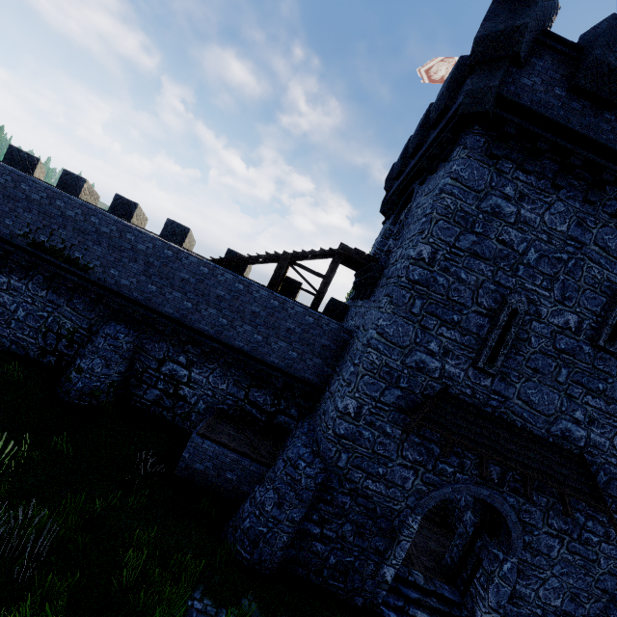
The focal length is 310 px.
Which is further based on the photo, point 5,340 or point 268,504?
point 5,340

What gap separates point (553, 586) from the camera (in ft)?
29.8

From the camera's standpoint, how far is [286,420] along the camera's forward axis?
12.6 m

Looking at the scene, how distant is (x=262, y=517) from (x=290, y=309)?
6709mm

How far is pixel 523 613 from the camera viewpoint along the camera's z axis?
29.8 feet

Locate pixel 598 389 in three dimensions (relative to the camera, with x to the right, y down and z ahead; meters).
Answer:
(8.41, 2.36, 8.95)

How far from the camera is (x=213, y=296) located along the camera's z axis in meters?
12.0

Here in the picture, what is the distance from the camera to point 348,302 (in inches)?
690

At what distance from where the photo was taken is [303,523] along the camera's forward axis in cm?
867

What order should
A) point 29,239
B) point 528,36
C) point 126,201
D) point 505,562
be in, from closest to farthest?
point 528,36 < point 505,562 < point 29,239 < point 126,201

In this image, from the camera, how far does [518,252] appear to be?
29.1ft

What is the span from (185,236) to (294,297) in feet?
21.5

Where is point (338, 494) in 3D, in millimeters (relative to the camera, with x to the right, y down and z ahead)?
(873, 5334, 8867)

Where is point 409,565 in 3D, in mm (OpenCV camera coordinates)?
(3342, 8523, 10234)

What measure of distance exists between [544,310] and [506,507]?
5.80 metres

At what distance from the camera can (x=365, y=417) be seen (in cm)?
897

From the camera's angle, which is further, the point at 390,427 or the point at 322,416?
the point at 322,416

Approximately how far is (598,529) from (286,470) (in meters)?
9.30

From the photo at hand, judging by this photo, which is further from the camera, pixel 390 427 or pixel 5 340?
pixel 5 340

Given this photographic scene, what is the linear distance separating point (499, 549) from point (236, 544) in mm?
7878

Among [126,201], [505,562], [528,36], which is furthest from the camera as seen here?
[126,201]

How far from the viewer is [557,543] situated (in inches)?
356

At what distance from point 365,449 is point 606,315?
7.93m
